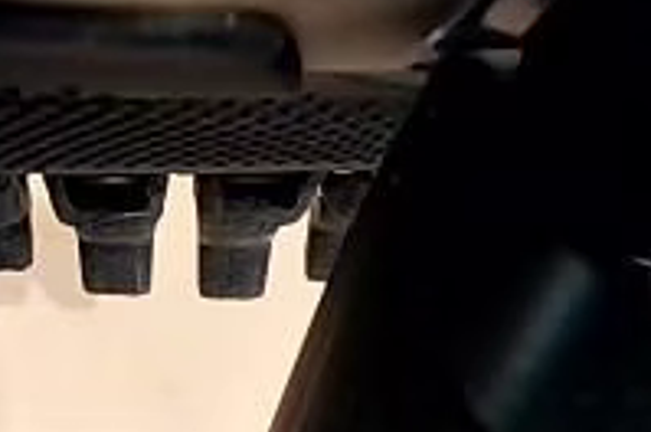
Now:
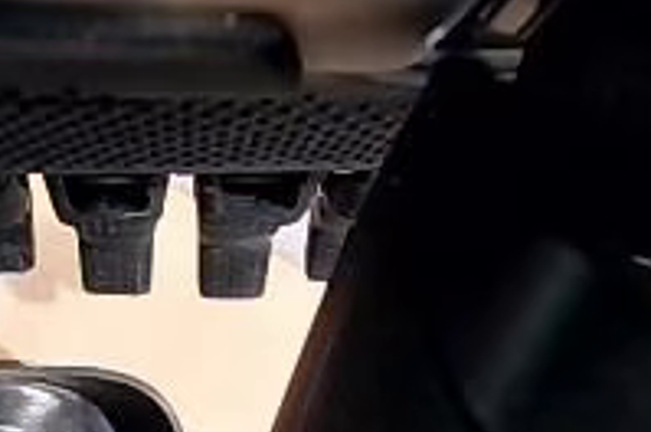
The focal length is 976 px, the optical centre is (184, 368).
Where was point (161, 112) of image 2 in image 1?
on the gripper
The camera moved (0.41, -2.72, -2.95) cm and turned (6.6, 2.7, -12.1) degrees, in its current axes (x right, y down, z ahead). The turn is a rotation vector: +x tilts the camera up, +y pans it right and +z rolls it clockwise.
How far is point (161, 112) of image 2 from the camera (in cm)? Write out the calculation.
Match in image 1: it moves with the camera, so can't triangulate
Depth by eye: about 7.9 cm
